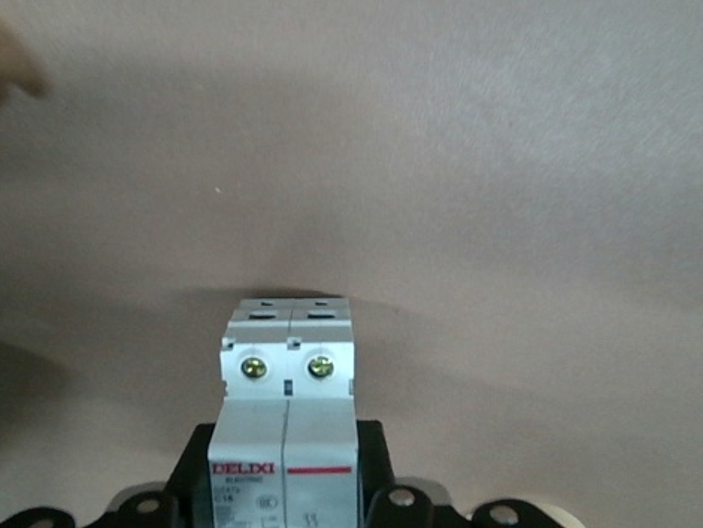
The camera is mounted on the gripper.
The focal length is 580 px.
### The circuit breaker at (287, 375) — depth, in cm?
About 15.7 centimetres.

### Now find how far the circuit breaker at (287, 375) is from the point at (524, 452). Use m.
Roughly 0.106 metres.

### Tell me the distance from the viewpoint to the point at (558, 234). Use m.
The point at (558, 234) sits about 0.194 metres away.

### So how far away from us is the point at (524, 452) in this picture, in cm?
Close to 21.5 centimetres.

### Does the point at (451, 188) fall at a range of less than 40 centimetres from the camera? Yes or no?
yes

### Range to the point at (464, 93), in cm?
About 18.0 centimetres.

